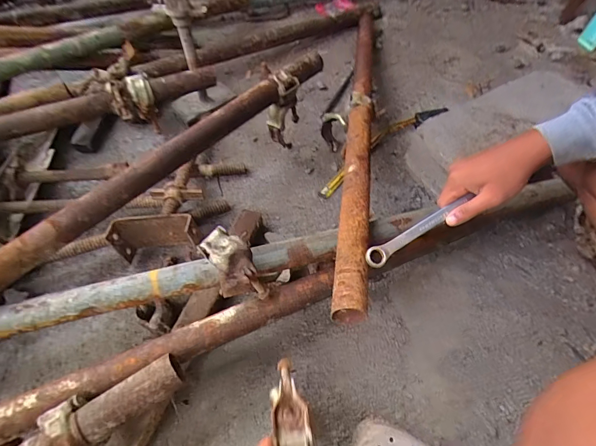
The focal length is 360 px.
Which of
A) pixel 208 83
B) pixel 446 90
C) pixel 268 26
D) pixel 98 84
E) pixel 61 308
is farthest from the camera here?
pixel 268 26

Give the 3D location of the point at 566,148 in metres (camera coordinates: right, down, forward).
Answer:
(0.299, -0.083, 0.396)

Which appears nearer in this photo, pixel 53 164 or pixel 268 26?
pixel 53 164

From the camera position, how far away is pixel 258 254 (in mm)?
569

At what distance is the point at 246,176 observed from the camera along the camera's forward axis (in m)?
0.840

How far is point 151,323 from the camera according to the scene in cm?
60.0

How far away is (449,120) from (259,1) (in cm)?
83.3

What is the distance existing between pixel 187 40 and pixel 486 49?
90.3cm

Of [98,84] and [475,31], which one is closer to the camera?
[98,84]

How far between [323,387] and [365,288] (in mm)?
223

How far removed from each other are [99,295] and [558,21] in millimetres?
1551

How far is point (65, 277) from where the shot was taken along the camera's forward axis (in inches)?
27.93

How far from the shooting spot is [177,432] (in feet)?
1.822

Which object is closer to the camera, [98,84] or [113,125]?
[98,84]

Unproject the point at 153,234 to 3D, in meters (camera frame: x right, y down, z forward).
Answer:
(-0.282, 0.022, 0.694)

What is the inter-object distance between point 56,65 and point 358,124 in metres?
0.776

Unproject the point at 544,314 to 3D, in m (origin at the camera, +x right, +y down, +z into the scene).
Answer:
(0.441, 0.164, 0.638)

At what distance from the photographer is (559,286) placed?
0.669 meters

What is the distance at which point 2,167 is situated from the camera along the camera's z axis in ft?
2.492

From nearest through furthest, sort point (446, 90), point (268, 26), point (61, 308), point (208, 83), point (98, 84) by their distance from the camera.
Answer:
point (61, 308) → point (98, 84) → point (208, 83) → point (446, 90) → point (268, 26)

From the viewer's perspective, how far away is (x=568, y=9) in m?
1.128

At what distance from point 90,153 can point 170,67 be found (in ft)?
0.984

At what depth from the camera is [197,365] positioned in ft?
2.001
